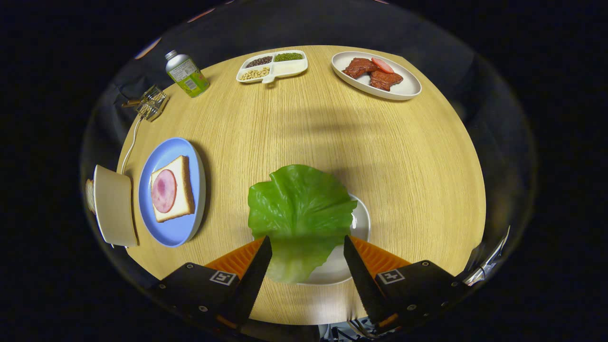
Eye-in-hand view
What depth would a depth sensor at the camera report for pixel (280, 117)? Use cm. Roughly is fine.
Answer:
22 cm
Estimate how far from the lens the wooden table located at (294, 123) is. Use cm. Roughly is fine.
Answer:
22 cm
In this image, is the white oval plate located at (402, 90) over 40 cm away from the camera? Answer yes or no.
Answer:
no
How far from the camera would you say the large green lettuce leaf located at (300, 209) is? Use cm. Roughly is fine.
Answer:
16 cm
is the white tray located at (360, 223) closer than 30 cm to the camera
Answer yes or no.
Answer:
yes
Find the real distance, not the image one, between the large green lettuce leaf located at (300, 209) and the white tray located at (360, 223). Use cm. Roughly is fine.
Answer:
8 cm
